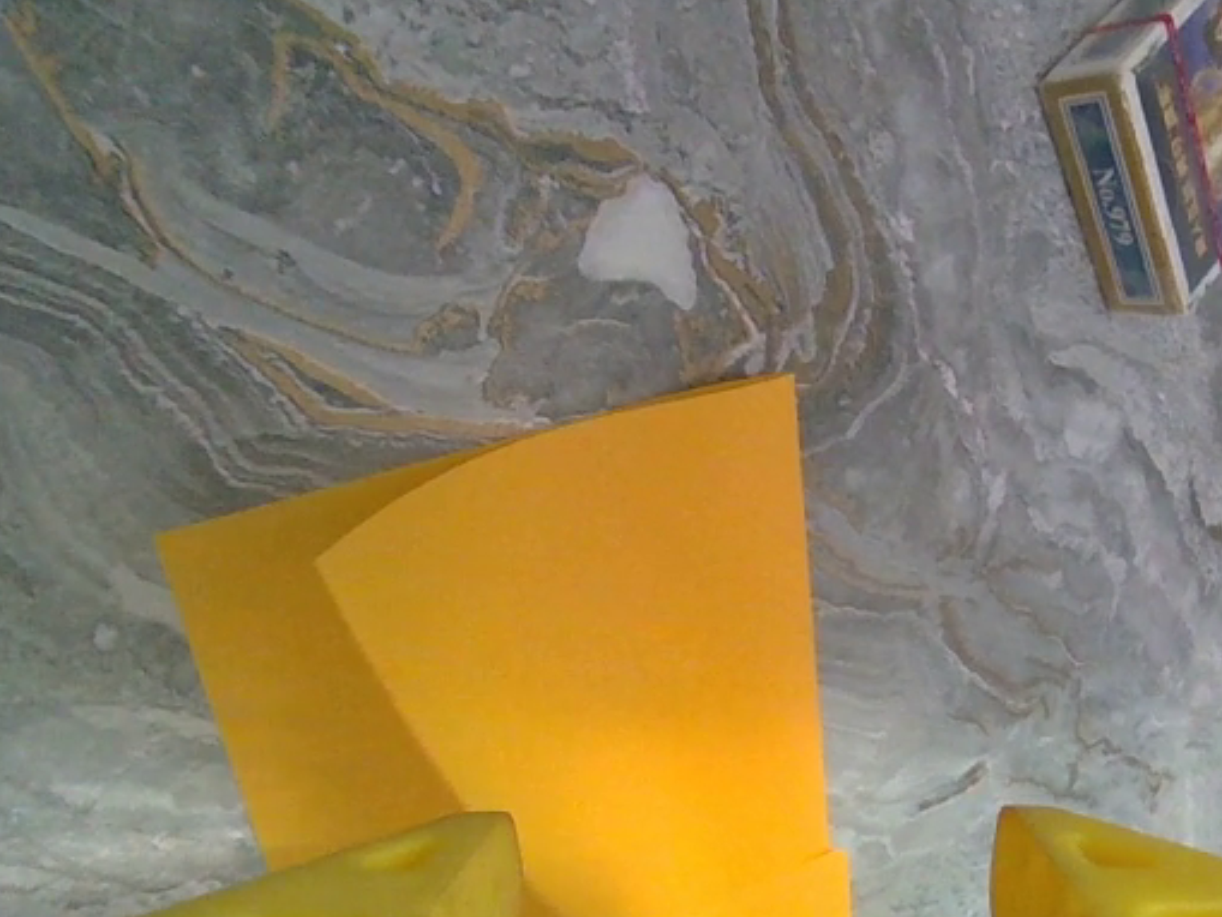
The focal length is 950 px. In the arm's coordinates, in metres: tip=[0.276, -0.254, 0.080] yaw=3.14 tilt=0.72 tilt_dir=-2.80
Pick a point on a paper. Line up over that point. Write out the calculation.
Paper: at (584, 651)
Where the gripper would land: (485, 671)
Offset right in the image ≈ 0.016 m
Offset up in the image ≈ -0.001 m
Image right, in the arm's axes = (cos(yaw), sin(yaw)) = (cos(3.14), sin(3.14)) = (-1.000, 0.002)
Image up, in the arm's axes = (-sin(yaw), cos(yaw)) = (-0.002, -1.000)
Move = offset right × image right + offset up × image up = 0.016 × (-1.000, 0.002) + (-0.001) × (-0.002, -1.000) = (-0.016, 0.001) m
New position = tip + move = (0.276, -0.254) + (-0.016, 0.001) = (0.260, -0.253) m
Distance to move = √((-0.016)² + 0.001²) = 0.016 m
Lined up already (within 0.02 m)? 0.016 < 0.02, so yes
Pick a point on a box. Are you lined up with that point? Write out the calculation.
Box: at (1208, 114)
Where the gripper would land: (485, 671)
Offset right in the image ≈ 0.159 m
Offset up in the image ≈ 0.092 m
Image right, in the arm's axes = (cos(yaw), sin(yaw)) = (cos(3.14), sin(3.14)) = (-1.000, 0.002)
Image up, in the arm's axes = (-sin(yaw), cos(yaw)) = (-0.002, -1.000)
Move = offset right × image right + offset up × image up = 0.159 × (-1.000, 0.002) + 0.092 × (-0.002, -1.000) = (-0.159, -0.092) m
New position = tip + move = (0.276, -0.254) + (-0.159, -0.092) = (0.117, -0.346) m
Distance to move = √((-0.159)² + (-0.092)²) = 0.184 m
Lined up (within 0.02 m)? 0.184 ≥ 0.02, so no
